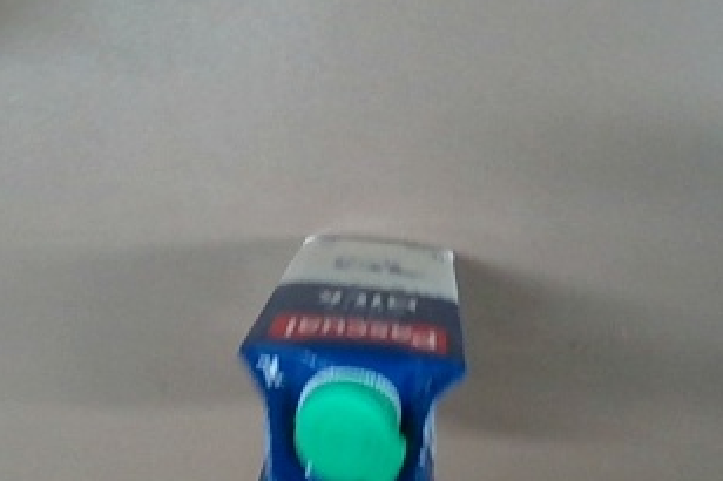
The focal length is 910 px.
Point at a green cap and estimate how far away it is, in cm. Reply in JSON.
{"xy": [348, 437], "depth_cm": 27.3}
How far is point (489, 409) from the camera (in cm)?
48.2
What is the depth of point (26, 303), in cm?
47.5
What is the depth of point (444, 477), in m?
0.49
